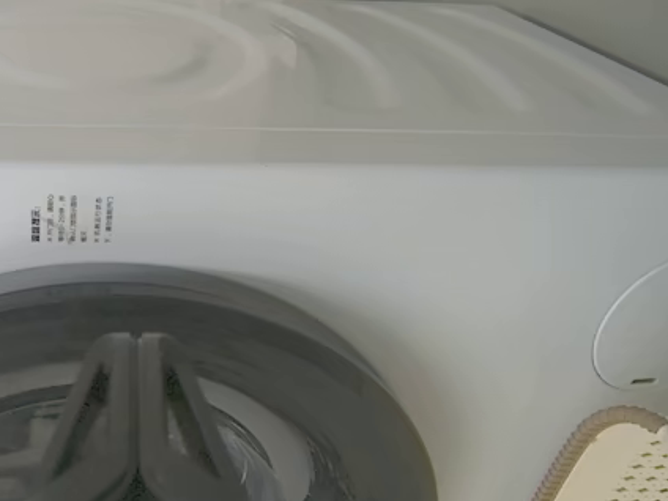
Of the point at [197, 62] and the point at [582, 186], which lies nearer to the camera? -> the point at [582, 186]
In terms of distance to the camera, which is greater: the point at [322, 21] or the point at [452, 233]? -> the point at [322, 21]
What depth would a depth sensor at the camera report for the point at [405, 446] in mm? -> 511 mm
